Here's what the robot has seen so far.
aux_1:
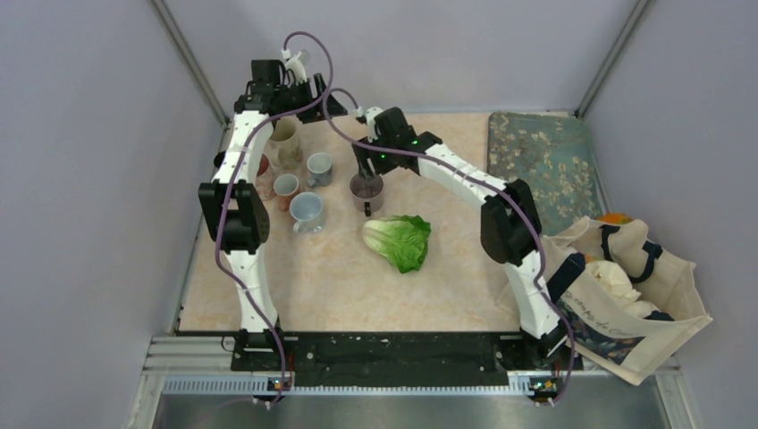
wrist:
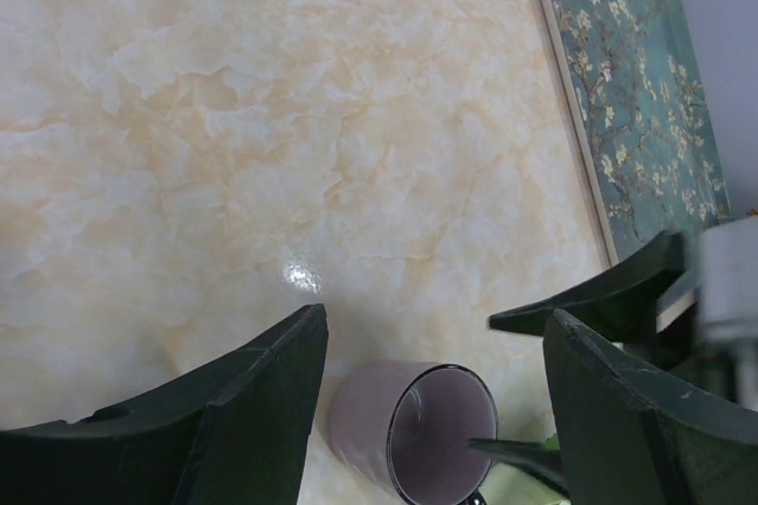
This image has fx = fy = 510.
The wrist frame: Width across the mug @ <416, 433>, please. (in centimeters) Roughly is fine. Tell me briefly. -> 8 cm
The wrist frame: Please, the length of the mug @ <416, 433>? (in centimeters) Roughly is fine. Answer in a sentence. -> That's around 12 cm.
